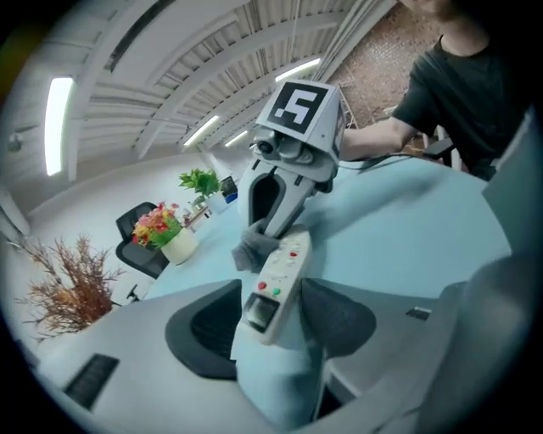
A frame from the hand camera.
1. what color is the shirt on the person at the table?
The shirt is black.
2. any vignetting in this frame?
Yes, the corners go dark around the round fisheye view.
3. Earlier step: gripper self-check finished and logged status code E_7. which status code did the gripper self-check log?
E_7
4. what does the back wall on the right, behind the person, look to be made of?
Brick
5. What's the camera depth reading for the spot at (x=253, y=248) in centimetres? Answer in JSON.
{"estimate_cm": 16}
